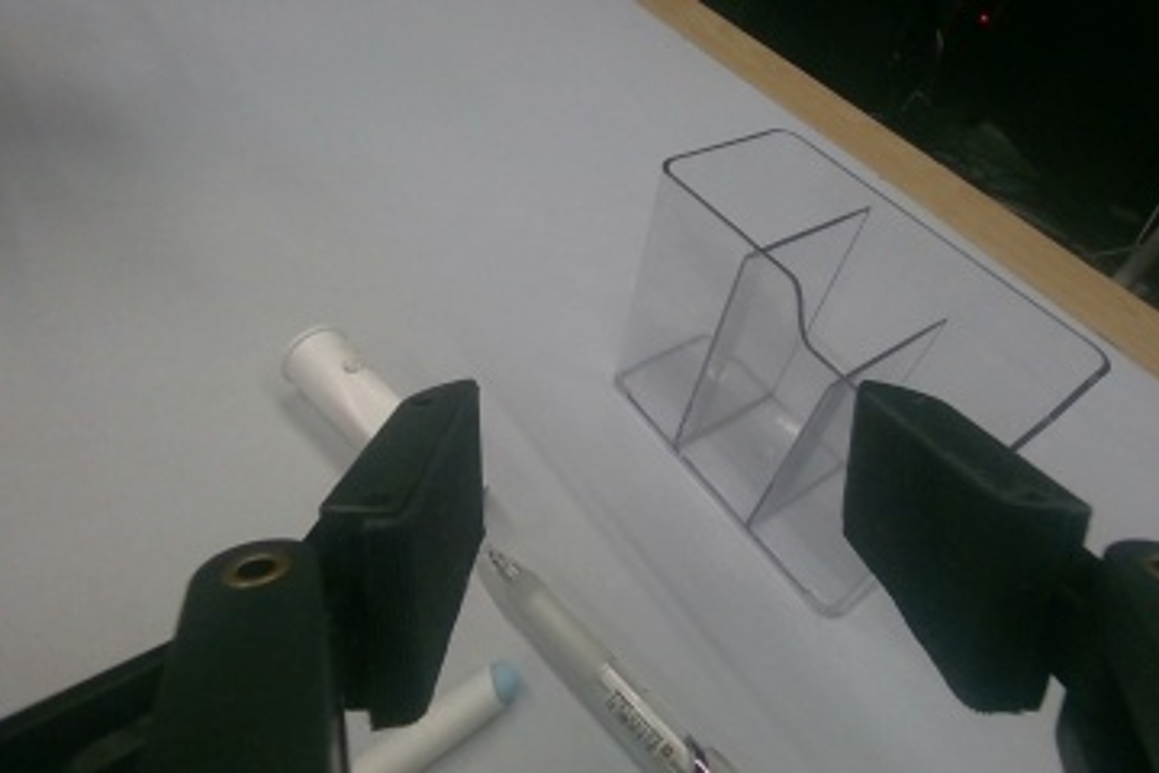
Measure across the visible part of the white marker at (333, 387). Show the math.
Physical size ≈ 2.2 cm
Opposite edges: (314, 406), (361, 362)
Size in the image = √((361 - 314)² + (406 - 362)²) = 64 px
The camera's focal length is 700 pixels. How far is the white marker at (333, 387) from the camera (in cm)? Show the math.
Distance from the camera = focal length · physical size / size in the image = 700 · 2.2 / 64 = 24.1 cm
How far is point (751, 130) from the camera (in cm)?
45.3
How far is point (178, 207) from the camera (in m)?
0.32
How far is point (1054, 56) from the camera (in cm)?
162.7
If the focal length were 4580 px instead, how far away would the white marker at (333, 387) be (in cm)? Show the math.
Distance from the camera = focal length · physical size / size in the image = 4580 · 2.2 / 64 = 157.4 cm
